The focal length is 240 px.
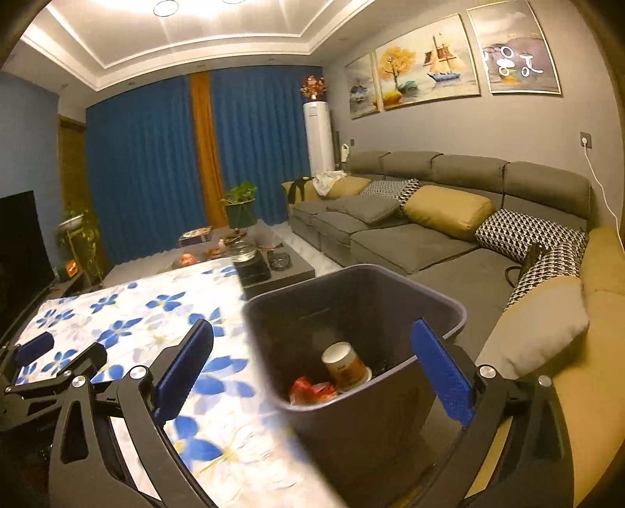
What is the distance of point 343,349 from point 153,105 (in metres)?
3.635

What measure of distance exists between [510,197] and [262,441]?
1707 mm

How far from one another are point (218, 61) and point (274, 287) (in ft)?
10.236

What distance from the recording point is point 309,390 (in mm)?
310

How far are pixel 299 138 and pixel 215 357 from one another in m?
3.497

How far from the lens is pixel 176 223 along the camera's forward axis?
2.937 meters

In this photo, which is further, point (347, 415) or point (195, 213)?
point (195, 213)

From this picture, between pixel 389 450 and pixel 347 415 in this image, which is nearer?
pixel 347 415

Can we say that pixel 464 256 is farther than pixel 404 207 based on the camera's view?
No

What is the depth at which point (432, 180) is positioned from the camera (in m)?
1.721

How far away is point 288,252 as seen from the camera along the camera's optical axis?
1323mm

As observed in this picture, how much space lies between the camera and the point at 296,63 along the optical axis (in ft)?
9.116

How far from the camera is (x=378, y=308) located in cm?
39.8

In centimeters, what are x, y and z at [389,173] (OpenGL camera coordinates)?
(77.5, 80.7, -218.8)

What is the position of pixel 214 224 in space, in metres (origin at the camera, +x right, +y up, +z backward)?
(-1.336, 0.434, -3.163)

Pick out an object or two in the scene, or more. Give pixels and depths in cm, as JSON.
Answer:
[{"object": "grey sofa", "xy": [430, 242], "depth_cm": 129.4}, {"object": "low coffee table", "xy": [298, 267], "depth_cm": 112.6}, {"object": "dark grey trash bin", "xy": [437, 300], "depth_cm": 26.9}, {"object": "paper cup", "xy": [345, 367], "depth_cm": 37.6}]

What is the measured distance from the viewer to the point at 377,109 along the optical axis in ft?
7.541

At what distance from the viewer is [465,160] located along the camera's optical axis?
140.0 cm
